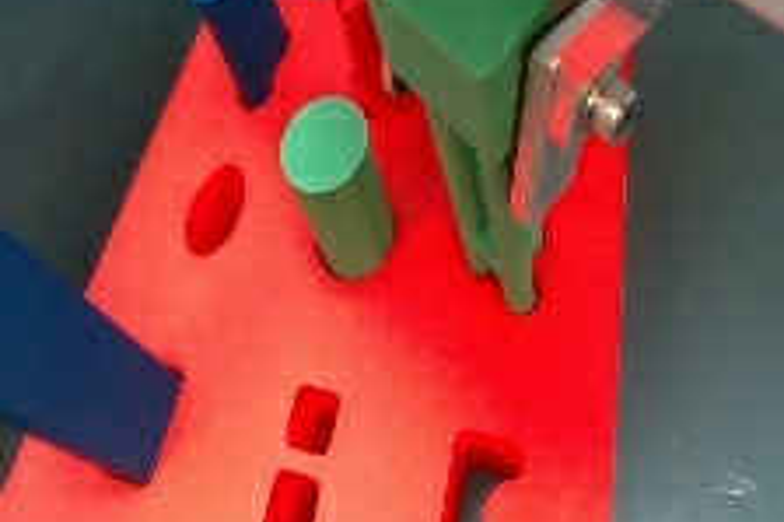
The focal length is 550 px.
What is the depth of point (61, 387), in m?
0.17
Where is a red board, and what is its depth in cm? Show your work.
Pixel: (299, 506)
Endpoints: (107, 253), (612, 450)
Size in the image = sqrt((612 - 107)^2 + (450 - 253)^2) = 542 px
Actual size ≈ 22.5 cm
Distance from the camera = focal length * actual size / size in the image = 550 * 22.5 / 542 = 22.8 cm
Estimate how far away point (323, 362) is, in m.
0.22
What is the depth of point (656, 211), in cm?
28.4
